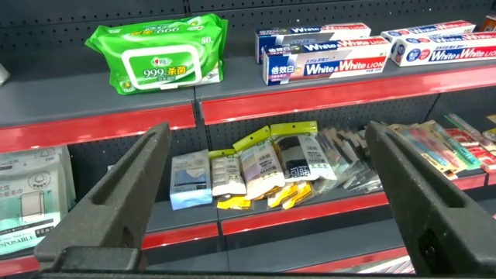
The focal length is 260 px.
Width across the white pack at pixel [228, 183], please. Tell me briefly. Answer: Around 82 millimetres, I'd say.
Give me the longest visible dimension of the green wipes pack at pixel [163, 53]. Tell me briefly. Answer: Probably 177 millimetres.
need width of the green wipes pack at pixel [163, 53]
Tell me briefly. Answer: Close to 105 millimetres.
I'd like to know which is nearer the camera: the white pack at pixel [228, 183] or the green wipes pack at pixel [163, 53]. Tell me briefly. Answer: Should be the green wipes pack.
